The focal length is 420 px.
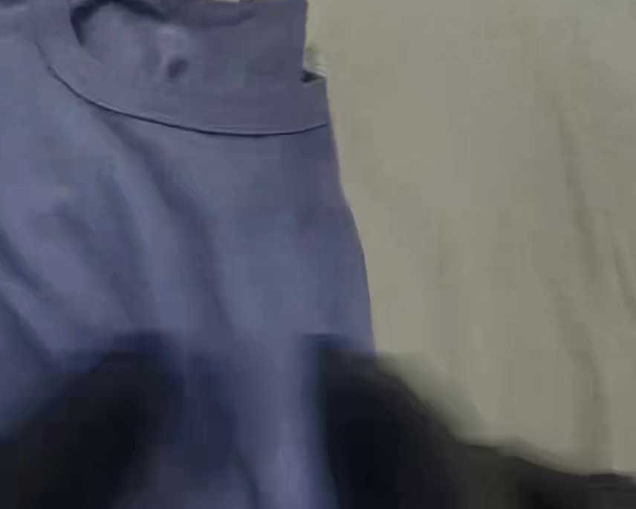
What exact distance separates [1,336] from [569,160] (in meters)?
0.306

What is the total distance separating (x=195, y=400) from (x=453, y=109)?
0.643 ft

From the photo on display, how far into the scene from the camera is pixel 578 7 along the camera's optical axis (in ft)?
1.216

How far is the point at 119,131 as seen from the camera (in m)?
0.141

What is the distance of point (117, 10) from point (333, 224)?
137mm

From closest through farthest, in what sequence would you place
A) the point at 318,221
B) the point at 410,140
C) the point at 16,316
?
the point at 16,316 < the point at 318,221 < the point at 410,140

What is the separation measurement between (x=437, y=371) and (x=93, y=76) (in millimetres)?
180

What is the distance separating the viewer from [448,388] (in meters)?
0.162

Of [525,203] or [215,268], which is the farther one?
[525,203]

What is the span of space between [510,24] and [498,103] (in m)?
0.110

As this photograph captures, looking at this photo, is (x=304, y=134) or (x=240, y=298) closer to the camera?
(x=240, y=298)

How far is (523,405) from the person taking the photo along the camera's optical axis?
17.1cm

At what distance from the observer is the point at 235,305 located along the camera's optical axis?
5.50 inches

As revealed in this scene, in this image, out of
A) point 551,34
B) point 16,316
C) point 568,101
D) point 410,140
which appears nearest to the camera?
point 16,316

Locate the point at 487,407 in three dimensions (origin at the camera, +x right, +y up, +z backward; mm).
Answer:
(71, -65, -165)

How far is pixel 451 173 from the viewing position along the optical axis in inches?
7.92

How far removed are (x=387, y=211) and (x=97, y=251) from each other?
4.59 inches

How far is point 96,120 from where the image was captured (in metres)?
0.138

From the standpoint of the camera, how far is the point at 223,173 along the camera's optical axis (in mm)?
151

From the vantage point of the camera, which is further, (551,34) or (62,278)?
(551,34)

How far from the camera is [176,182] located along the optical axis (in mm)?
145

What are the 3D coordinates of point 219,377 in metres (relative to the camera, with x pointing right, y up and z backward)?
(-0.025, -0.033, -0.108)

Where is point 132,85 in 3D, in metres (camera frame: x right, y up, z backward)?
(-0.072, 0.065, -0.145)
